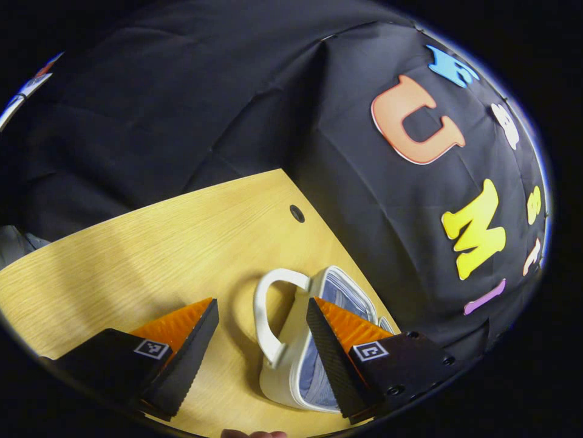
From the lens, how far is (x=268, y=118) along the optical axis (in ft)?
1.672

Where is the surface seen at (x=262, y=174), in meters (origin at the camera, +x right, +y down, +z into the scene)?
(-0.063, -0.112, 0.418)

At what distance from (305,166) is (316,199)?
11.5cm

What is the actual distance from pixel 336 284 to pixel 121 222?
0.299 m

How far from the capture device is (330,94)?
1.443ft

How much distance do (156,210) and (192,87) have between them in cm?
42.8

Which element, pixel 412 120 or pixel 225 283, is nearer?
pixel 225 283

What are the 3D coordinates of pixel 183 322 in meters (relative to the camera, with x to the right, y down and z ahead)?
(-0.063, 0.071, 0.087)

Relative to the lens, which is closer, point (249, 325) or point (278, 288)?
point (249, 325)

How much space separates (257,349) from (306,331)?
63 millimetres

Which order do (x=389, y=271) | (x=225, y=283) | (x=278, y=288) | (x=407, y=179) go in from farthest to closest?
1. (x=389, y=271)
2. (x=407, y=179)
3. (x=278, y=288)
4. (x=225, y=283)

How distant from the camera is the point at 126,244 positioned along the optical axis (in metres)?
0.120

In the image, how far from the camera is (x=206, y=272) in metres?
0.176

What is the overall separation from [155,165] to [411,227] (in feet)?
2.744

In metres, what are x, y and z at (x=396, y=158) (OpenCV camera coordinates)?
(0.304, -0.192, 0.466)

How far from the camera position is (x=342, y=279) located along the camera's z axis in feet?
0.939

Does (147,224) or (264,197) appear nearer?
(147,224)

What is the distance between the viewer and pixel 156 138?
40.7 centimetres

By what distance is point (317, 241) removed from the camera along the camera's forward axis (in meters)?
0.446

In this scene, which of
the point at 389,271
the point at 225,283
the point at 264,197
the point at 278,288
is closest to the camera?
the point at 225,283

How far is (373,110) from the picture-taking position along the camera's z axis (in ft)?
1.413

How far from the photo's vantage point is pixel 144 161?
17.61 inches

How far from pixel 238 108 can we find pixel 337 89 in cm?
30.1
